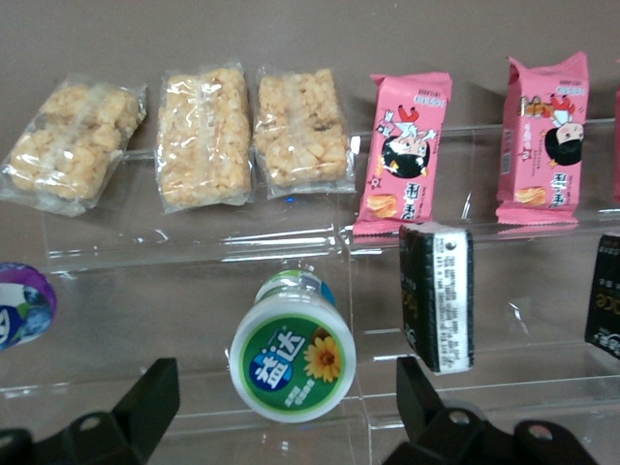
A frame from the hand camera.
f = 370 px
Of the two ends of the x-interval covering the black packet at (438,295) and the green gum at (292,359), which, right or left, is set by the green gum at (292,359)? left
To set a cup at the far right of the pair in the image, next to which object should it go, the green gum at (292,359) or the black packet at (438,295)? the black packet
